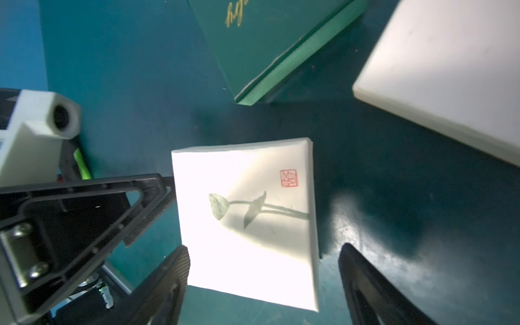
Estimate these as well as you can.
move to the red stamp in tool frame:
15 millimeters to the right, then 39 millimeters up, then 16 millimeters forward.
